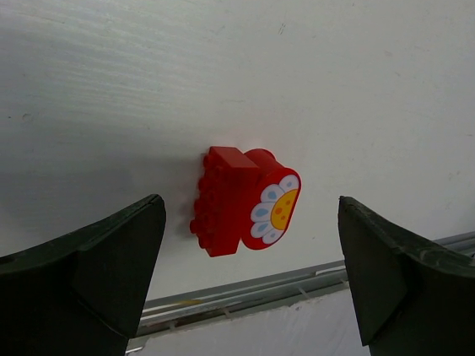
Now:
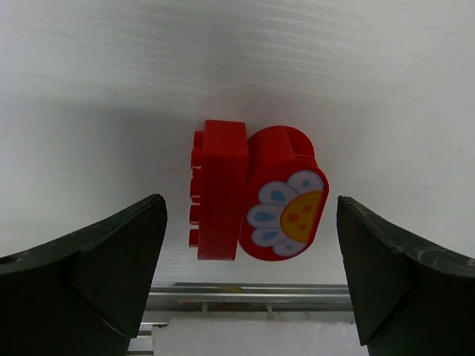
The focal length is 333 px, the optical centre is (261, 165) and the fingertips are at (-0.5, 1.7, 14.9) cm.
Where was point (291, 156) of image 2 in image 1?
[280, 166]
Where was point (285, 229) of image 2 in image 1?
[273, 220]
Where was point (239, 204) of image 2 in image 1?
[247, 204]
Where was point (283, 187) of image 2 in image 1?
[276, 188]
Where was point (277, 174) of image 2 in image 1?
[274, 178]
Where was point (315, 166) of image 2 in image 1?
[294, 171]
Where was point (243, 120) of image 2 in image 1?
[234, 145]
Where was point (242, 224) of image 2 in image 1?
[246, 221]
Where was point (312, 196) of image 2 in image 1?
[291, 193]
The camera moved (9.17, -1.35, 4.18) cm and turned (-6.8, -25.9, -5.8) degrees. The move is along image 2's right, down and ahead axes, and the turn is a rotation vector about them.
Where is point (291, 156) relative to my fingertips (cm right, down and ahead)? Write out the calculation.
Match in image 1: (280, 166)
Lens distortion: small
Corrected for the turn = (280, 166) rotated by (6.8, 25.9, 5.8) degrees = (449, 134)
Disparity in x = 449 − 291 = 158 px
Pixels from centre = 449 − 261 = 188 px
Depth = (focal length × move right − pixels from centre × move ahead) / disparity = (333 × 9.17 − 188 × 4.18) / 158 = (3053.61 − 785.84) / 158 = 2267.77 / 158 = 14.4 cm
Right of the camera = (x − centre x) × depth / focal length = (291 − 261) × 14.4 / 333 = 1.3 cm
Down from the camera = (y − centre y) × depth / focal length = (156 − 165) × 14.4 / 333 = -0.4 cm
From the fingertips = (right, down, depth) − fingertips = (1.3, -0.4, 14.4) − (-0.5, 1.7, 14.9) = (1.8, -2.1, -0.5) cm
Between the fingers? no
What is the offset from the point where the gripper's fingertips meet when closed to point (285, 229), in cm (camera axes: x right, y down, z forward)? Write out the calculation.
Match in image 1: (273, 220)
Lens distortion: small
Corrected for the turn = (273, 220) rotated by (6.8, 25.9, 5.8) degrees = (432, 193)
Disparity in x = 432 − 285 = 147 px
Pixels from centre = 432 − 261 = 171 px
Depth = (focal length × move right − pixels from centre × move ahead) / disparity = (333 × 9.17 − 171 × 4.18) / 147 = (3053.61 − 714.78) / 147 = 2338.83 / 147 = 15.9 cm
Right of the camera = (x − centre x) × depth / focal length = (285 − 261) × 15.9 / 333 = 1.1 cm
Down from the camera = (y − centre y) × depth / focal length = (229 − 165) × 15.9 / 333 = 3.1 cm
From the fingertips = (right, down, depth) − fingertips = (1.1, 3.1, 15.9) − (-0.5, 1.7, 14.9) = (1.6, 1.4, 1.0) cm
Between the fingers? maybe
